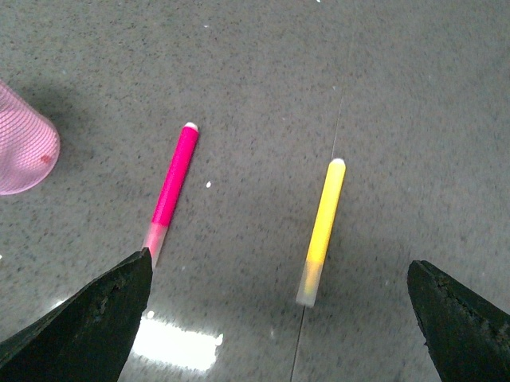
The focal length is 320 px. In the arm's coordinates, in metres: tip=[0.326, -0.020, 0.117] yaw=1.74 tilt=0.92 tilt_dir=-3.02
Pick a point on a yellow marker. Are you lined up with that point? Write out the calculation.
Yellow marker: at (307, 294)
Going straight down, the gripper lands at: (248, 303)
Offset right in the picture: about 0.047 m
Offset up in the picture: about 0.007 m
Picture right, in the arm's axes = (cos(yaw), sin(yaw)) = (cos(1.74), sin(1.74)) = (-0.168, 0.986)
Picture up, in the arm's axes = (-sin(yaw), cos(yaw)) = (-0.986, -0.168)
Move = offset right * picture right + offset up * picture up = 0.047 * (-0.168, 0.986) + 0.007 * (-0.986, -0.168) = (-0.015, 0.045) m
Target = tip + move = (0.326, -0.020) + (-0.015, 0.045) = (0.311, 0.025) m
Length of the move = sqrt((-0.015)^2 + 0.045^2) = 0.047 m
Lined up (within 0.02 m)? 0.047 >= 0.02, so no
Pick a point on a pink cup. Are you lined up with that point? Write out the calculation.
Pink cup: at (29, 137)
Going straight down, the gripper lands at: (248, 303)
Offset right in the picture: about -0.176 m
Offset up in the picture: about 0.115 m
Picture right, in the arm's axes = (cos(yaw), sin(yaw)) = (cos(1.74), sin(1.74)) = (-0.168, 0.986)
Picture up, in the arm's axes = (-sin(yaw), cos(yaw)) = (-0.986, -0.168)
Move = offset right * picture right + offset up * picture up = -0.176 * (-0.168, 0.986) + 0.115 * (-0.986, -0.168) = (-0.084, -0.193) m
Target = tip + move = (0.326, -0.020) + (-0.084, -0.193) = (0.242, -0.213) m
Length of the move = sqrt((-0.084)^2 + (-0.193)^2) = 0.210 m
Lined up (within 0.02 m)? 0.210 >= 0.02, so no
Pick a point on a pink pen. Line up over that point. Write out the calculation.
Pink pen: at (170, 190)
Going straight down, the gripper lands at: (248, 303)
Offset right in the picture: about -0.069 m
Offset up in the picture: about 0.088 m
Picture right, in the arm's axes = (cos(yaw), sin(yaw)) = (cos(1.74), sin(1.74)) = (-0.168, 0.986)
Picture up, in the arm's axes = (-sin(yaw), cos(yaw)) = (-0.986, -0.168)
Move = offset right * picture right + offset up * picture up = -0.069 * (-0.168, 0.986) + 0.088 * (-0.986, -0.168) = (-0.075, -0.083) m
Target = tip + move = (0.326, -0.020) + (-0.075, -0.083) = (0.251, -0.103) m
Length of the move = sqrt((-0.075)^2 + (-0.083)^2) = 0.112 m
Lined up already (within 0.02 m)? 0.112 >= 0.02, so no
